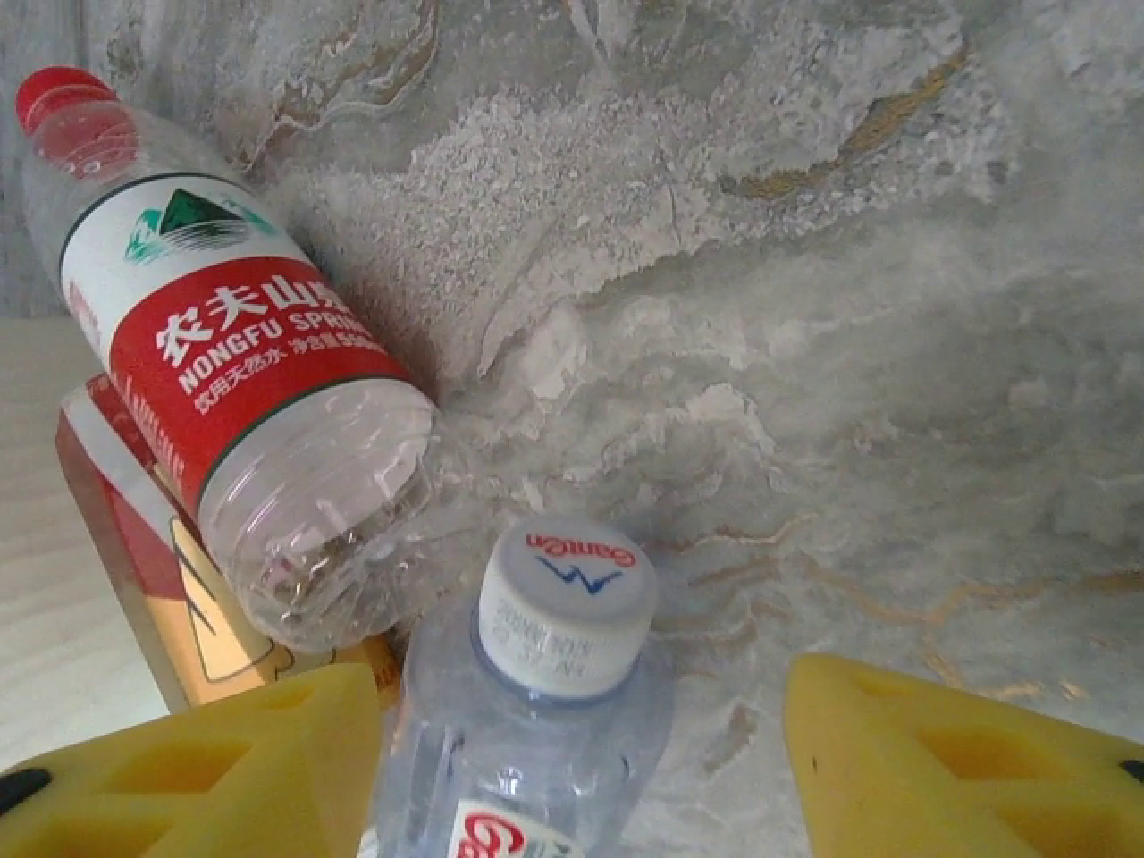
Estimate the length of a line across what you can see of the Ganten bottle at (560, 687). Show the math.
True size: about 5.6 cm
Edge pixels: (403, 687), (672, 687)
Size in the image = 672 - 403 = 269 px
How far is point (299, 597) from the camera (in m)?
0.154
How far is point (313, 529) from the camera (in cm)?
15.6
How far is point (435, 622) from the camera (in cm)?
14.4
